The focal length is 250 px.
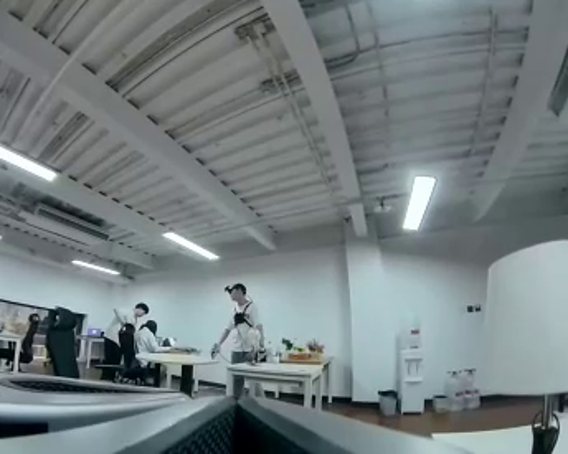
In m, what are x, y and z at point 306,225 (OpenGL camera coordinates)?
(0.384, 0.032, -4.341)

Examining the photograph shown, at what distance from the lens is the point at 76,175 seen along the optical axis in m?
2.569

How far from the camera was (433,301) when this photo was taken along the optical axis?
10.694 ft

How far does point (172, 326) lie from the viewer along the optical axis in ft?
14.730

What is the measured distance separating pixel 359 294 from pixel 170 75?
3475mm

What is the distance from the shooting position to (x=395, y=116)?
229.3 centimetres

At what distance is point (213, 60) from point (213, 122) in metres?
0.635

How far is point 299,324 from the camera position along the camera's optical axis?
3829 millimetres

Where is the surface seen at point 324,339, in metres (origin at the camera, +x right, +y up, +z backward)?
(0.669, -1.707, -3.627)

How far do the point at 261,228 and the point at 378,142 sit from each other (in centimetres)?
218.1

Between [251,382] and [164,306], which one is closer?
[251,382]

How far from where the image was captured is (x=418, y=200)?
2514 mm

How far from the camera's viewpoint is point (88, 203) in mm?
2780

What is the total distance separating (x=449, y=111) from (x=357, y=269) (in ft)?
7.776

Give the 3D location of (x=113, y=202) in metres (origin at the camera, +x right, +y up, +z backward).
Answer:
(-2.475, 0.443, -3.151)

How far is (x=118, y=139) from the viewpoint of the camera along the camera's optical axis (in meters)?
2.229

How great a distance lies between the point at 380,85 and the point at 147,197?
3094 mm

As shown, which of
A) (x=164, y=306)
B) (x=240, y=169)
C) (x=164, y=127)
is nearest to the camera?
(x=164, y=127)

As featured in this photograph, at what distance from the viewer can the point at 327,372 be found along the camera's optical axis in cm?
339.5

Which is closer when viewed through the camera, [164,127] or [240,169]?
[164,127]

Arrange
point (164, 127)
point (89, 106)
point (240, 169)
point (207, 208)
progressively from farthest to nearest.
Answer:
point (207, 208) → point (240, 169) → point (164, 127) → point (89, 106)

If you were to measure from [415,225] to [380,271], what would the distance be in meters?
0.940
